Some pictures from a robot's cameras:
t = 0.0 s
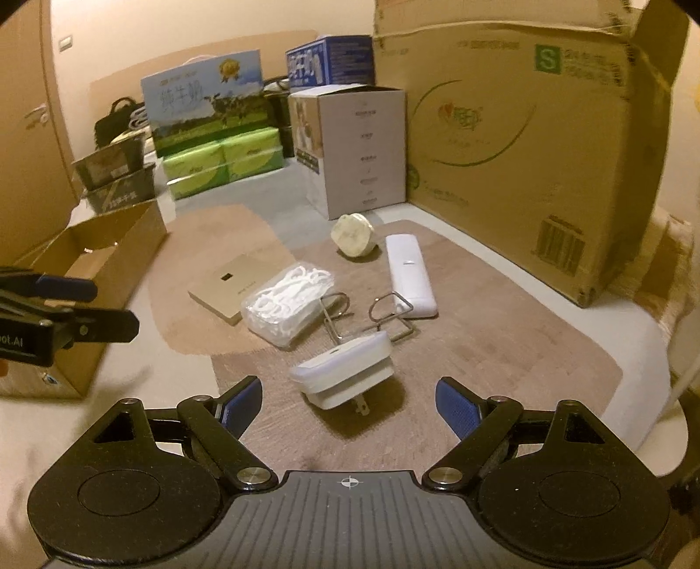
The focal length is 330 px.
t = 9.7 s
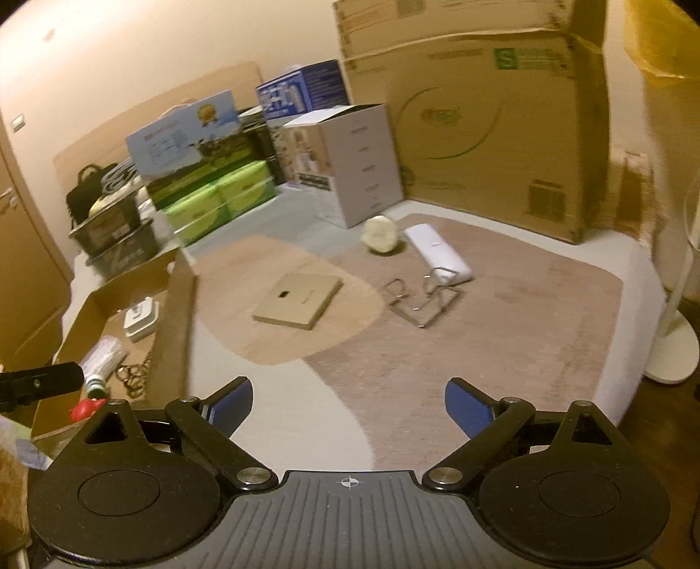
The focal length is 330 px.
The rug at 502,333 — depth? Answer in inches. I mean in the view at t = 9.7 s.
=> 11.3in, roughly.
